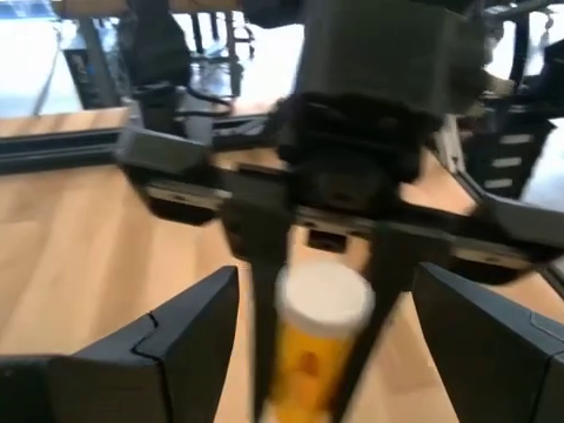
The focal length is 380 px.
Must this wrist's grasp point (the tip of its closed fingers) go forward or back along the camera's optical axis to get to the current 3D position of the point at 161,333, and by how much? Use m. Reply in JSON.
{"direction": "back", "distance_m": 0.043}

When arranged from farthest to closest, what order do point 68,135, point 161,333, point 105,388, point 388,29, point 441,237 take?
point 68,135
point 441,237
point 388,29
point 161,333
point 105,388

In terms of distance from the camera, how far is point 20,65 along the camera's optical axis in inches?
127.73

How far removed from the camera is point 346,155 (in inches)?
5.69

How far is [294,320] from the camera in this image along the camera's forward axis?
0.339 ft

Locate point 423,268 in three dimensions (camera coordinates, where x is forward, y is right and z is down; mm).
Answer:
(99, 37, 15)

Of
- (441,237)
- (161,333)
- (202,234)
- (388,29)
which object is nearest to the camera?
(161,333)

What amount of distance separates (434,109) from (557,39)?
59.1 cm

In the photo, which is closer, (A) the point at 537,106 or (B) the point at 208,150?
(B) the point at 208,150

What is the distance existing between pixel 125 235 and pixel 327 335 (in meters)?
0.355

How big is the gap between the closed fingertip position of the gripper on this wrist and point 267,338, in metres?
0.045

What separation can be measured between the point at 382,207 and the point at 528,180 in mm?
623

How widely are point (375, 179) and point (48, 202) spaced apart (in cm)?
44.3

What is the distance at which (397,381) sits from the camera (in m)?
0.274

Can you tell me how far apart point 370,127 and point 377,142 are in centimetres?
1.2

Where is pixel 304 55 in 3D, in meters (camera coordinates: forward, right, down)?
(0.119, 0.007, -0.048)

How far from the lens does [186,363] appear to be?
6.8 cm

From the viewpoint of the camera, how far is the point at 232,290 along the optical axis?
94 millimetres

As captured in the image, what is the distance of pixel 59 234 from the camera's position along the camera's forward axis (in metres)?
0.411

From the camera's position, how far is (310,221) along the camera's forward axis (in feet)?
0.515

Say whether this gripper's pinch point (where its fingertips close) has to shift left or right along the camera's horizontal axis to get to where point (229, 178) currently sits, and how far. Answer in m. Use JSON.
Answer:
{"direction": "left", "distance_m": 0.034}

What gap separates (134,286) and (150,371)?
322 millimetres

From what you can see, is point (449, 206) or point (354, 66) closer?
point (354, 66)

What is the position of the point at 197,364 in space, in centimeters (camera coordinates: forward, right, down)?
(7.3, -1.6, 2.9)

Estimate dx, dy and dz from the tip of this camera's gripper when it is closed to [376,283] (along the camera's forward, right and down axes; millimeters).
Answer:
(32, 23, 7)

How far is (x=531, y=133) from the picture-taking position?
0.585 m

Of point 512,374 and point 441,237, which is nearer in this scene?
point 512,374
